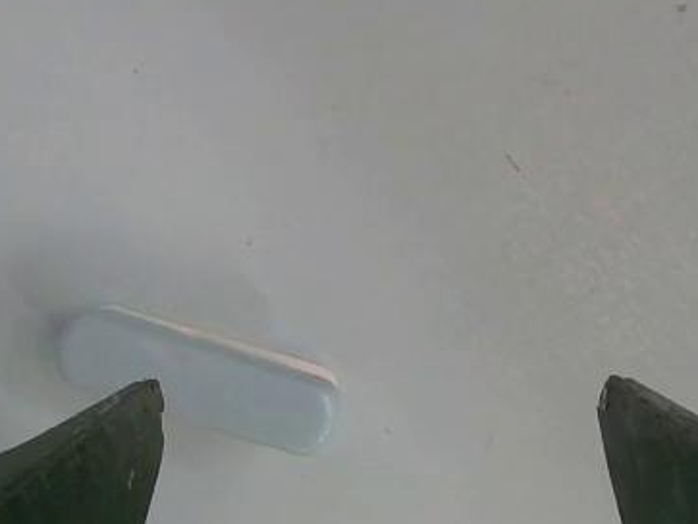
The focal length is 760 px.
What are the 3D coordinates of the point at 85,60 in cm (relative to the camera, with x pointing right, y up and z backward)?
(-10.3, 7.9, -30.3)

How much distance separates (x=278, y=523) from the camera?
1.034 feet

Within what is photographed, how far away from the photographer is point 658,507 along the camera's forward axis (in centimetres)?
11.1

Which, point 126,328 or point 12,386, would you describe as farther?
point 12,386

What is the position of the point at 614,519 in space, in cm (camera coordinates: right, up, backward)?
(12.2, -11.8, -33.5)

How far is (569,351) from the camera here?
12.97 inches

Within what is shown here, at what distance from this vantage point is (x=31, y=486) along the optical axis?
0.314 ft

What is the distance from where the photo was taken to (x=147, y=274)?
307 millimetres

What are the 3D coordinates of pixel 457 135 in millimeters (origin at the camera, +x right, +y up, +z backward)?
(46, 53, -321)

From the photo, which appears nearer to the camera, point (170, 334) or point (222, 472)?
point (170, 334)

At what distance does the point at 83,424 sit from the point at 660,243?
0.933 feet

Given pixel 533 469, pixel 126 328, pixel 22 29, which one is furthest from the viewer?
pixel 533 469

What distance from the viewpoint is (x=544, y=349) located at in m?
0.328

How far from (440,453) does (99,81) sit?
0.681 feet

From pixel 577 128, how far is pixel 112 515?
266 mm

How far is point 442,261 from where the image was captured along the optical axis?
321 mm

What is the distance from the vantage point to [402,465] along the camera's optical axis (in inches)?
12.64

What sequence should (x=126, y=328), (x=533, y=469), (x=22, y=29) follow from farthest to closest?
1. (x=533, y=469)
2. (x=22, y=29)
3. (x=126, y=328)

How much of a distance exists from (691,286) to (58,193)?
275 mm

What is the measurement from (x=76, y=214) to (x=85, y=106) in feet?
0.140

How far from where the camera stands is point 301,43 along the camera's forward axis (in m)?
0.312
